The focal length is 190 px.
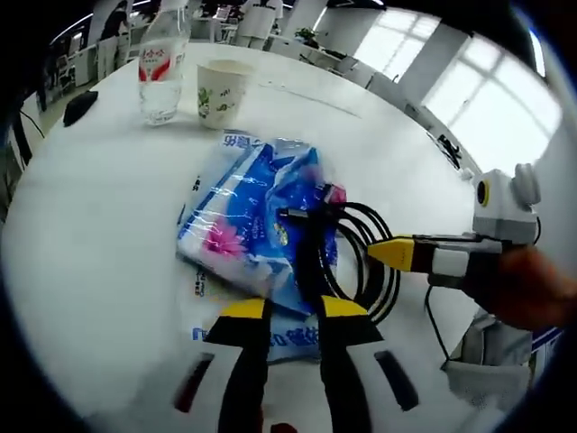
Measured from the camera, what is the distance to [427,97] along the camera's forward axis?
176.7 centimetres

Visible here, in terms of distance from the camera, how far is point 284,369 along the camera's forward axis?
0.105 metres

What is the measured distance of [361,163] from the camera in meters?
0.294

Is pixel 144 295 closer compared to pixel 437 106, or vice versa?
pixel 144 295

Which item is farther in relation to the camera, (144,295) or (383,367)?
(144,295)

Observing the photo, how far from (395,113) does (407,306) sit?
1.012 meters

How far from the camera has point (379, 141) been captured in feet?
1.313

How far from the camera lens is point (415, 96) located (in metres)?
1.934

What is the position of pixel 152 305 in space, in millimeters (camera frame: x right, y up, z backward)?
(-98, -62, -94)

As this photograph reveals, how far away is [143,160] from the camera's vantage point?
0.147 metres

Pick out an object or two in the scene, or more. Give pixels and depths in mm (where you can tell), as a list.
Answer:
- round white table [91, 234]
- water bottle [163, 68]
- paper cup [221, 90]: 160 mm
- thin black wire [431, 316]
- blue plastic packet [253, 226]: 133 mm

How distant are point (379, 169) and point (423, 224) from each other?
5.00 inches

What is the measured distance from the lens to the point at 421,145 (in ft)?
2.102

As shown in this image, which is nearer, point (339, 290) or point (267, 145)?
point (339, 290)

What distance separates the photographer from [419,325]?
16.5 cm

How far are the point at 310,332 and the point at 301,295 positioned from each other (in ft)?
0.093

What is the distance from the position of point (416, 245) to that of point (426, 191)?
0.323 m

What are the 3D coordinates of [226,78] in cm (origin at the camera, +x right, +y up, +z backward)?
(-6.9, 14.1, -14.8)
